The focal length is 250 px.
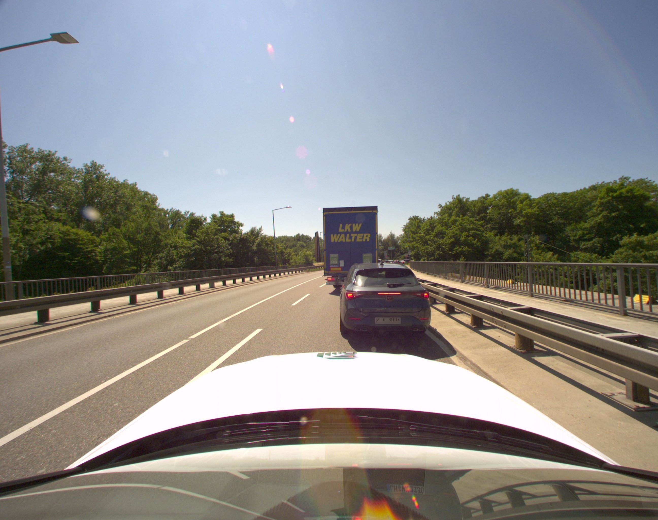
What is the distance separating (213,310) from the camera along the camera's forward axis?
7.88 meters

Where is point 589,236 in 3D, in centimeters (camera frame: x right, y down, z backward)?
(4972, -430, -4792)

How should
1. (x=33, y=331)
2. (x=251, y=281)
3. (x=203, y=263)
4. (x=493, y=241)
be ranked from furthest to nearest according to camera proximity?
(x=493, y=241)
(x=203, y=263)
(x=251, y=281)
(x=33, y=331)

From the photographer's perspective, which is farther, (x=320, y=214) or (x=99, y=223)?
(x=99, y=223)

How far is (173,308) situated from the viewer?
28.2 ft

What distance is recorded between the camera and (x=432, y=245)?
4393cm

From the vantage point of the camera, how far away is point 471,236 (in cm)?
4885

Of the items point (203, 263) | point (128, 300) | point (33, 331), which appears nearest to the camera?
point (33, 331)

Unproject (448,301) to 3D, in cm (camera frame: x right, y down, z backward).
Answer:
(257, 95, -550)

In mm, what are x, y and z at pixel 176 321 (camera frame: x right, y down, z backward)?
(-4123, 1629, -6470)

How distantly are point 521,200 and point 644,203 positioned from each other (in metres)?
19.6

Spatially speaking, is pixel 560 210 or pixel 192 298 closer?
pixel 192 298

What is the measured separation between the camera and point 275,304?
28.7 feet

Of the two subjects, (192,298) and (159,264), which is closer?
(192,298)

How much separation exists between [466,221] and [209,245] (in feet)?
151

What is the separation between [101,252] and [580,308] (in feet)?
151

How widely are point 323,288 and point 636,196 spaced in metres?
65.3

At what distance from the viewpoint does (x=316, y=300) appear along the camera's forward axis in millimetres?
9472

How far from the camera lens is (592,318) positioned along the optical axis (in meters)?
4.68

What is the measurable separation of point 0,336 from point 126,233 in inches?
1517

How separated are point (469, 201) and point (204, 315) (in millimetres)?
71490

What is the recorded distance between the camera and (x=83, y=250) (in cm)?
3381

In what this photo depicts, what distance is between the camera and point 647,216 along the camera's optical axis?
47.2m
